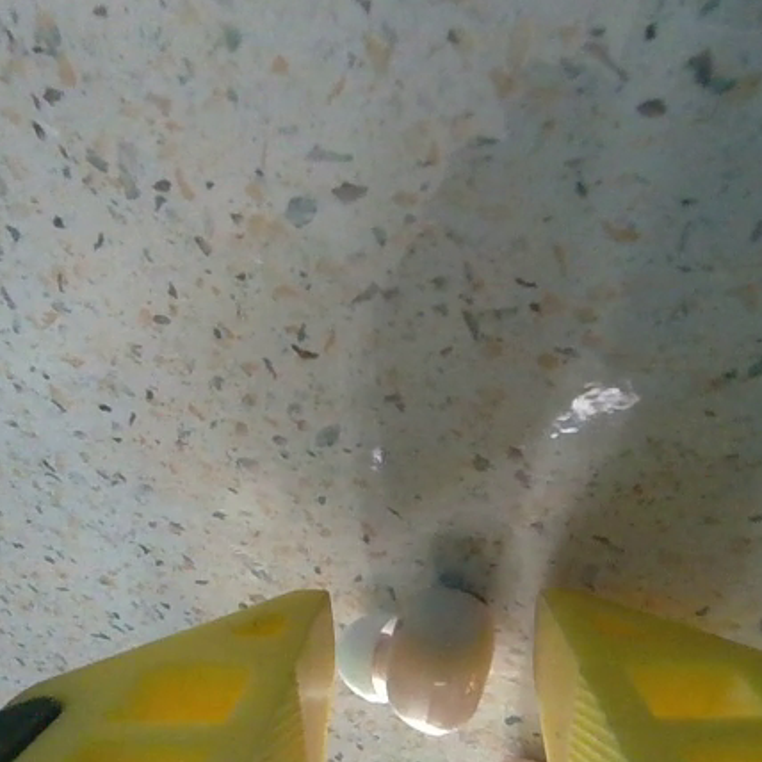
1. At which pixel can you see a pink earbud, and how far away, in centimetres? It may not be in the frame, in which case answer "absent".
column 444, row 659, 9.0 centimeters
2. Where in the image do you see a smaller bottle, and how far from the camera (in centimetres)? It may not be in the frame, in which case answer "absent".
absent
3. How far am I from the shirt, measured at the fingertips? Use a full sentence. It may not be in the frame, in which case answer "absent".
absent
